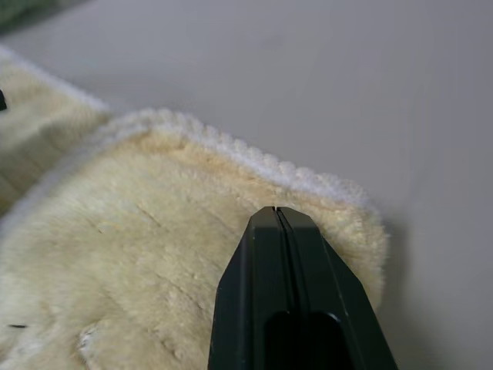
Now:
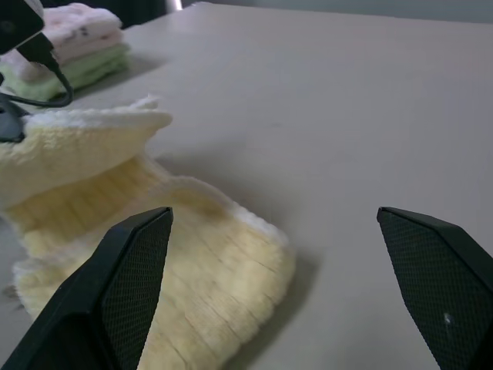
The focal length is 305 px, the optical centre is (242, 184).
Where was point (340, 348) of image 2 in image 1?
out of view
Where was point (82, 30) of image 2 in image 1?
out of view
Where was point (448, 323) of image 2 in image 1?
on the gripper
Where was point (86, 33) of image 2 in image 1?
out of view
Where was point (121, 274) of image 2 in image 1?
on the gripper
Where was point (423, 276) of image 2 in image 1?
on the gripper
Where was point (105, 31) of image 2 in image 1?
out of view
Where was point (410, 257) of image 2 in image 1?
on the gripper
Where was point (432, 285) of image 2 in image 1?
on the gripper
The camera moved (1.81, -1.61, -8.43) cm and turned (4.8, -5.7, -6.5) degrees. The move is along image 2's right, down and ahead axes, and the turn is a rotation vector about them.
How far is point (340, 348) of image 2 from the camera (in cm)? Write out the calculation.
In image 1: out of view, so can't triangulate
Depth by eye ≈ 14.4 cm
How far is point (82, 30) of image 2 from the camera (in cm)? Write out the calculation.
In image 1: out of view, so can't triangulate
Depth by eye ≈ 40.1 cm
